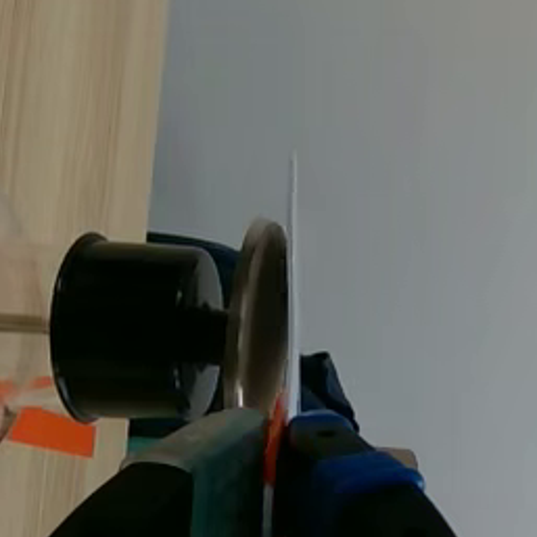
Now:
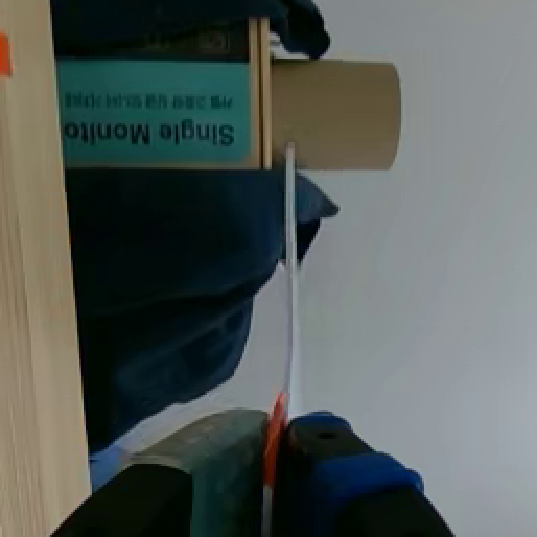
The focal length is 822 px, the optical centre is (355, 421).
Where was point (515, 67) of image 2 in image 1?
[518, 448]
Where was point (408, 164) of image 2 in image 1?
hidden
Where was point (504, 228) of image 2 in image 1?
out of view
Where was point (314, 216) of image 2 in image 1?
out of view
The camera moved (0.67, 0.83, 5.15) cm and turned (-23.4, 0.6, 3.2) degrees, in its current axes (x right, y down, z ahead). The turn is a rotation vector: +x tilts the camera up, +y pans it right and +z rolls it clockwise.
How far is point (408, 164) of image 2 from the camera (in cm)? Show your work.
Match in image 1: hidden, so can't triangulate
Depth by eye ≈ 119.6 cm
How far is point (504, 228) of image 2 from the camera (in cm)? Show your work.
Match in image 1: out of view, so can't triangulate
Depth by eye ≈ 130.2 cm
